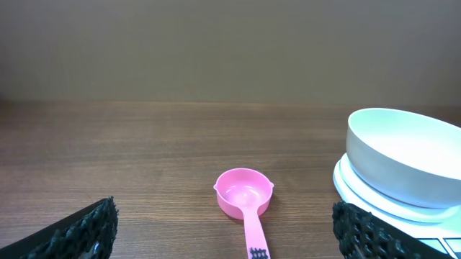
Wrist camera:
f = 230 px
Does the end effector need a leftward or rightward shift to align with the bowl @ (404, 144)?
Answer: Right.
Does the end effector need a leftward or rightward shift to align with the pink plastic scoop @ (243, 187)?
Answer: Right.
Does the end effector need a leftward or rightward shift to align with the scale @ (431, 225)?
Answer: Right.
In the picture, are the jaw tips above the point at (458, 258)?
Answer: Yes.
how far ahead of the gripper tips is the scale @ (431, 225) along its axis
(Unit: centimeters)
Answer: 12.7cm.
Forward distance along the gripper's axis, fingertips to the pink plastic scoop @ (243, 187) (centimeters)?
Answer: 19.9cm.
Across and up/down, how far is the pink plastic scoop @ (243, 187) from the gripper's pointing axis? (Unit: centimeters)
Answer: Right: 1.9cm / down: 15.3cm.
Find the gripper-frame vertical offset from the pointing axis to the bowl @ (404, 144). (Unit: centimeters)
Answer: Down: 11.0cm.
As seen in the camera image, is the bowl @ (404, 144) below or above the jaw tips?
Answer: Above.
